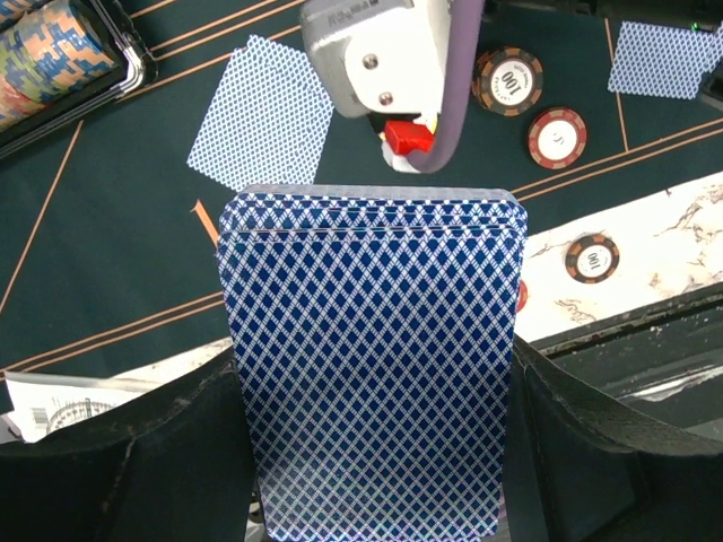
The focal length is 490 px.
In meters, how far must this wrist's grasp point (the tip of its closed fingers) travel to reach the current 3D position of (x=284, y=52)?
0.243

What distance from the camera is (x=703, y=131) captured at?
0.326 meters

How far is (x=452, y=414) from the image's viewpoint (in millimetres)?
114

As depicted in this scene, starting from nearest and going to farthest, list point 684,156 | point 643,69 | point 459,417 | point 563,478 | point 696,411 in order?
point 563,478 → point 459,417 → point 643,69 → point 684,156 → point 696,411

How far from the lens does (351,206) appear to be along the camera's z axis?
10.0 cm

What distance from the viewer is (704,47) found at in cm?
30.3

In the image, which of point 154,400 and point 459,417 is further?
point 459,417

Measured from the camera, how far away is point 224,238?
104mm

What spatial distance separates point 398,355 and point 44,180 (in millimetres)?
355

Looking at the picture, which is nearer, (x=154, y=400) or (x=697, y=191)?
(x=154, y=400)

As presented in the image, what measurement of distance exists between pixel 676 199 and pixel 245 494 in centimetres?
36.9

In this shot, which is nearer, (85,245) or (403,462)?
(403,462)

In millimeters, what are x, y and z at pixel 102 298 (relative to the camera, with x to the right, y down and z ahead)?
(-202, 22, 404)

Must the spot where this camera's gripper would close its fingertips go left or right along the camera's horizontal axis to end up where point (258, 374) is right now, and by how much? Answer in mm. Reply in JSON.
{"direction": "left", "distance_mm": 31}

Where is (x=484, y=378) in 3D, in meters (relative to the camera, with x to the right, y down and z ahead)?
(0.028, 0.025, 0.110)

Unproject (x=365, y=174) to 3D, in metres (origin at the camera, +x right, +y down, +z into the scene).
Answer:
(0.004, -0.069, 0.352)

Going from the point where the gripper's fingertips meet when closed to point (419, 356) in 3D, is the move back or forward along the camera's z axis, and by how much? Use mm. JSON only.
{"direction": "back", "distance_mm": 41}

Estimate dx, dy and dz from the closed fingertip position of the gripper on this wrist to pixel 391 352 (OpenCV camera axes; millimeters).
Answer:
(0, -2, -40)

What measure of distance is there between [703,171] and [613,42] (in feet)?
0.392

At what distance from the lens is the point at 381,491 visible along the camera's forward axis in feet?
0.407

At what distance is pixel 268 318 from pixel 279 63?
10.32 inches

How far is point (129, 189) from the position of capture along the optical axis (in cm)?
36.5

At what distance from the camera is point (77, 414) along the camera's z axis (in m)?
0.452

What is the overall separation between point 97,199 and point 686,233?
44.3 cm

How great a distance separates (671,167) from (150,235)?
38.8 centimetres

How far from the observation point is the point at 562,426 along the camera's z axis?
0.075m

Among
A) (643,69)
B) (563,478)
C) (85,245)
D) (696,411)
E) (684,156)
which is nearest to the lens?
(563,478)
